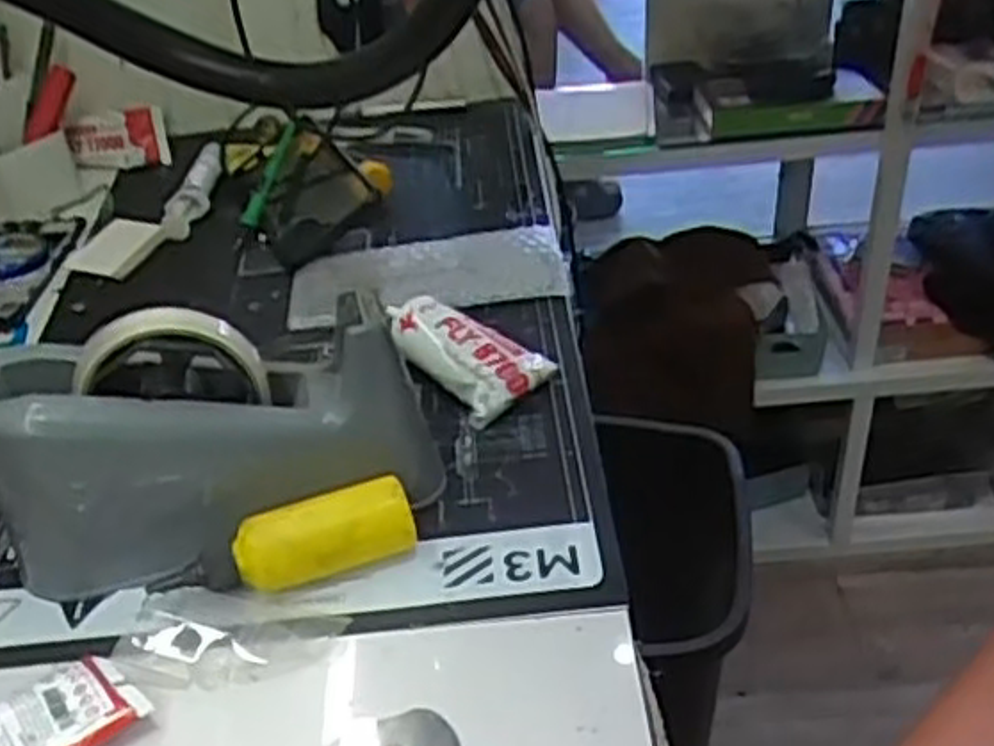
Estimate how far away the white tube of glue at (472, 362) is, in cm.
61.2
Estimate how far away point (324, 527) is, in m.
0.49
